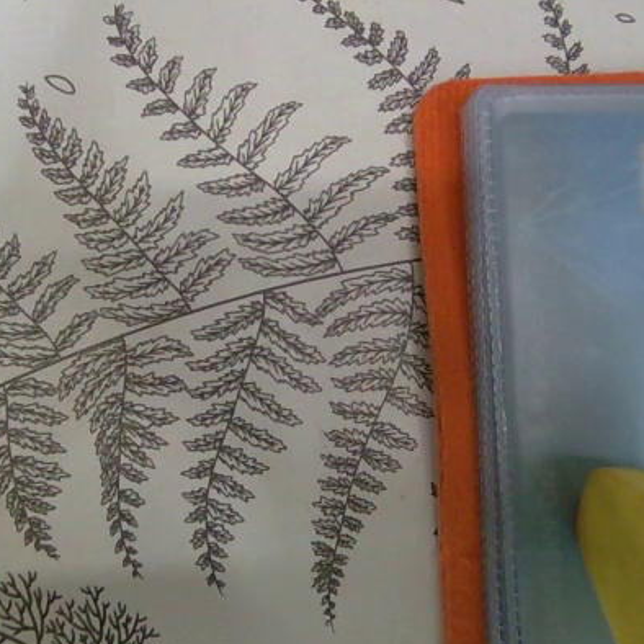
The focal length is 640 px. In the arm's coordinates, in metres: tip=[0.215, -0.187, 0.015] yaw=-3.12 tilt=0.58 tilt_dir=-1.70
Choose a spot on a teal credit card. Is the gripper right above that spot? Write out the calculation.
Teal credit card: at (620, 198)
Going straight down, the gripper lands at: (258, 499)
Error right in the picture ≈ 0.055 m
Error up in the picture ≈ 0.045 m
Picture right, in the arm's axes = (cos(yaw), sin(yaw)) = (cos(-3.12), sin(-3.12)) = (-1.000, -0.022)
Picture up, in the arm's axes = (-sin(yaw), cos(yaw)) = (0.022, -1.000)
Move = error right × picture right + error up × picture up = 0.055 × (-1.000, -0.022) + 0.045 × (0.022, -1.000) = (-0.054, -0.046) m
Target = tip + move = (0.215, -0.187) + (-0.054, -0.046) = (0.161, -0.233) m
Length of the move = √((-0.054)² + (-0.046)²) = 0.071 m
Lined up (within 0.02 m)? 0.071 ≥ 0.02, so no
